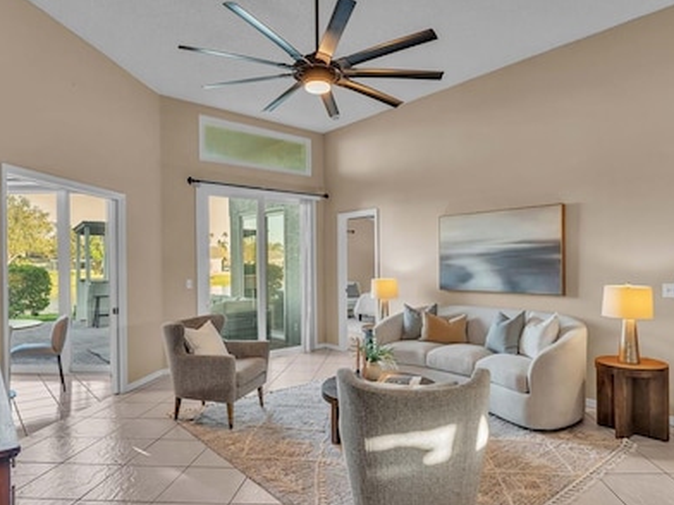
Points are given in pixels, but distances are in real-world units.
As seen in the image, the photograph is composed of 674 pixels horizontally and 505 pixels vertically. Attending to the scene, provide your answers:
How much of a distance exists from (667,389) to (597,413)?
1.87 feet

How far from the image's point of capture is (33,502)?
110 inches

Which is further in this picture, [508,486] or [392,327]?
[392,327]

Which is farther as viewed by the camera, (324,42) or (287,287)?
(287,287)

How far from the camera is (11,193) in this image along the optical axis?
4.89 m

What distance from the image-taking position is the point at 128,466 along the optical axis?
3249 millimetres

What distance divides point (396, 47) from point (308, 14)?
1.41 m

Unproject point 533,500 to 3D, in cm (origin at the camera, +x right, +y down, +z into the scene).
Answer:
(115, 144, 257)

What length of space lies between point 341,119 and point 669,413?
5.21 m

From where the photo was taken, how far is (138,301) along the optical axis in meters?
5.32

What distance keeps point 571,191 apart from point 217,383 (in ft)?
12.1

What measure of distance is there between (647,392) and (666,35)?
2.91 m

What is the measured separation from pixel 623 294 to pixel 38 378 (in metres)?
6.14

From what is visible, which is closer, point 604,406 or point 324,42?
point 324,42

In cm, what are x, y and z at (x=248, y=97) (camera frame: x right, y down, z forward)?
(-106, -190, 580)

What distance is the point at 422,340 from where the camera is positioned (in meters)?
5.08

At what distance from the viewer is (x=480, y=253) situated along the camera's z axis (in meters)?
5.05

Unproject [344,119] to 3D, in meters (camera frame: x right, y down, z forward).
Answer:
(0.13, -1.90, 6.68)

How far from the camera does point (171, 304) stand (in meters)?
5.78

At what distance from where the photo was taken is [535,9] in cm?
374

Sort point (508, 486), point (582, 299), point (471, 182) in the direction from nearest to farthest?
point (508, 486)
point (582, 299)
point (471, 182)

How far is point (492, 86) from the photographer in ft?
16.4

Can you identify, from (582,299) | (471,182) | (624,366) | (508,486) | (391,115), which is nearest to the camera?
(508,486)
